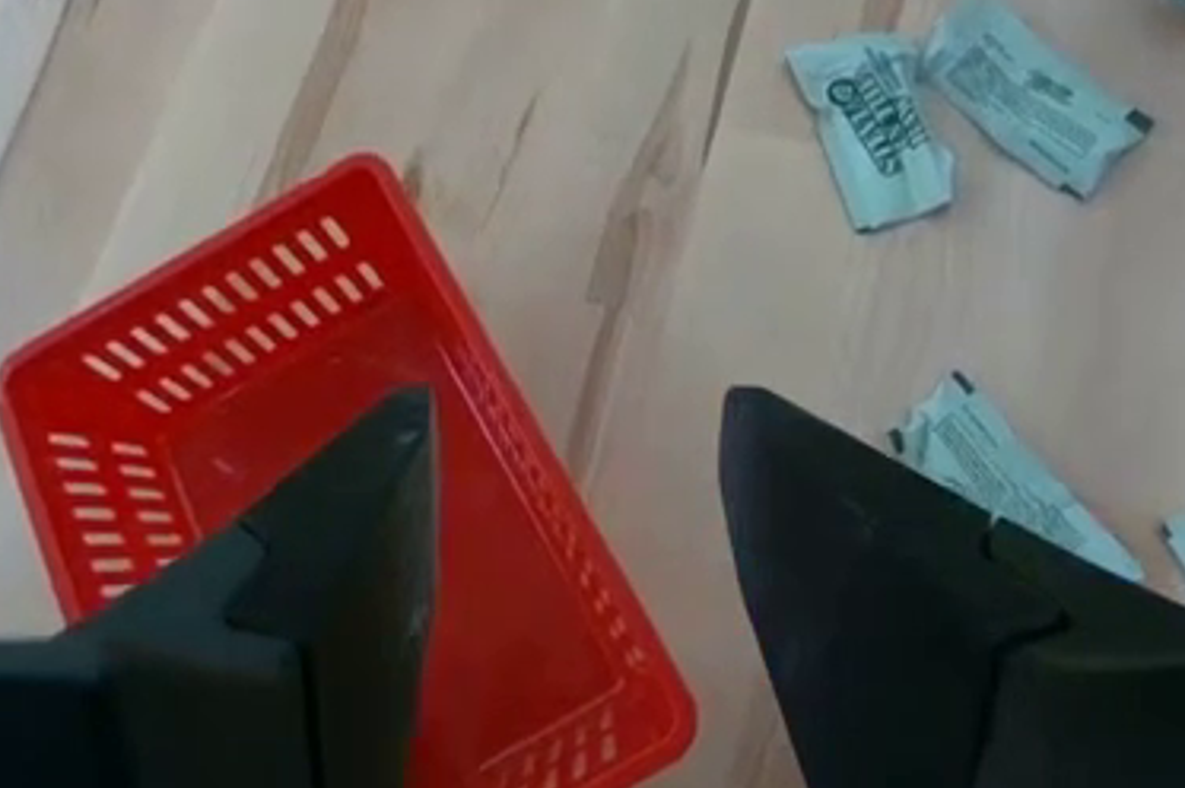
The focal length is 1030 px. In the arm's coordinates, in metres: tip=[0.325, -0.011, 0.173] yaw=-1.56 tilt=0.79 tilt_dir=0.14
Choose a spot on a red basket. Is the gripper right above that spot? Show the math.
Red basket: pixel (297, 389)
Where the gripper would land: (612, 571)
Error right in the image ≈ -0.087 m
Error up in the image ≈ 0.059 m
Image right, in the arm's axes = (cos(yaw), sin(yaw)) = (cos(-1.56), sin(-1.56)) = (0.011, -1.000)
Image up, in the arm's axes = (-sin(yaw), cos(yaw)) = (1.000, 0.011)
Move = error right × image right + error up × image up = -0.087 × (0.011, -1.000) + 0.059 × (1.000, 0.011) = (0.058, 0.088) m
New position = tip + move = (0.325, -0.011) + (0.058, 0.088) = (0.383, 0.077) m
Distance to move = √(0.058² + 0.088²) = 0.105 m
Lined up (within 0.02 m)? 0.105 ≥ 0.02, so no
